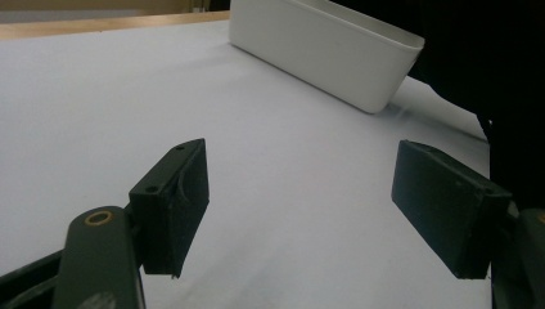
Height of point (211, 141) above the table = 0.0 centimetres.
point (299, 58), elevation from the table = 2.8 centimetres.
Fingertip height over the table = 8.7 centimetres.
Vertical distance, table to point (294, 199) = 0.0 centimetres.
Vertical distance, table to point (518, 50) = 11.8 centimetres.
